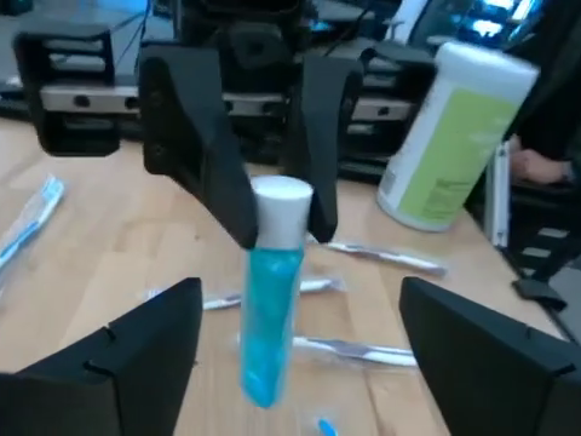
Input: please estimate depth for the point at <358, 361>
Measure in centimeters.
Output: 32.3 cm.
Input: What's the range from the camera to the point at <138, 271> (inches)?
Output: 13.5 in.
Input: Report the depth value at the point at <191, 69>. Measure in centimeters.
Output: 14.5 cm.
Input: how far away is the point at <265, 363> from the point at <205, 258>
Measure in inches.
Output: 9.7 in.
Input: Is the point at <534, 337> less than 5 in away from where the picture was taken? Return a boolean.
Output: True
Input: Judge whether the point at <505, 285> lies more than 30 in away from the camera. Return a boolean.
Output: False
